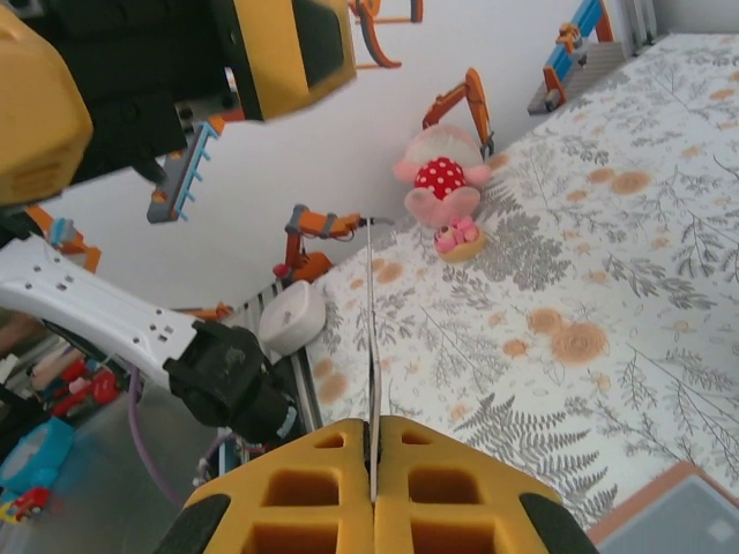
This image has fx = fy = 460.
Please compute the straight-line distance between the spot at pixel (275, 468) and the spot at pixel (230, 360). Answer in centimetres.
Roughly 39.4 centimetres.
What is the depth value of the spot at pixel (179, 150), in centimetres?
The spot at pixel (179, 150) sits about 18.2 centimetres away.
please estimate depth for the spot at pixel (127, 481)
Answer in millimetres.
Somewhere near 598 millimetres.
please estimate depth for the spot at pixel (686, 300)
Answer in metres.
Roughly 0.372 metres from the viewpoint.
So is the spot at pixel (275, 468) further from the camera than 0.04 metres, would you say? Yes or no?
Yes
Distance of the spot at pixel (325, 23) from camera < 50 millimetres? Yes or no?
No
